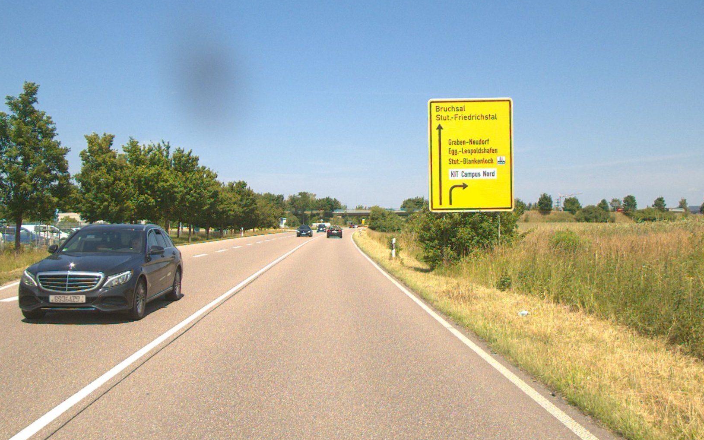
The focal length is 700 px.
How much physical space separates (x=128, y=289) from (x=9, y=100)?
26248mm

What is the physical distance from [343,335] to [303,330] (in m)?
0.76

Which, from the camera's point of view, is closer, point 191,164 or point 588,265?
point 588,265

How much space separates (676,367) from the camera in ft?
24.6

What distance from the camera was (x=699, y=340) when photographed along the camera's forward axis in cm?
834

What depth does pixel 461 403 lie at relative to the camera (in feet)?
19.7

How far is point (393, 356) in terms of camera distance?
26.8 ft

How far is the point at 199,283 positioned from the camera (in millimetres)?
17714

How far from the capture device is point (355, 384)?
636 centimetres

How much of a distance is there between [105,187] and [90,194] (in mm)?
1003

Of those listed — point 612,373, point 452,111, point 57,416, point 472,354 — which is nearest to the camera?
point 57,416

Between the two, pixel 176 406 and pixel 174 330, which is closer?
pixel 176 406

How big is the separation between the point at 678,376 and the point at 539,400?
1.81 metres

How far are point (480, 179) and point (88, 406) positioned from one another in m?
18.5

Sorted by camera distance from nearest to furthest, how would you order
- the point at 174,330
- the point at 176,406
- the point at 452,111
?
the point at 176,406, the point at 174,330, the point at 452,111

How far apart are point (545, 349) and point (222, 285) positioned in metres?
10.2

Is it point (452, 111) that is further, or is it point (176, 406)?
point (452, 111)

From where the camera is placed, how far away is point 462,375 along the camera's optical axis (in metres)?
7.24

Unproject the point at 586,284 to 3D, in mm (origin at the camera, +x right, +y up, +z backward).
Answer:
(4053, -1058, -12162)

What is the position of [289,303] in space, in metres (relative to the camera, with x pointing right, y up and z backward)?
(-1.21, -1.55, -13.52)

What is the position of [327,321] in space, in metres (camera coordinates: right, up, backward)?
(-0.39, -1.54, -11.06)

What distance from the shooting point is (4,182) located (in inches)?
1314

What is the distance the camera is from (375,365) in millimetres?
7611
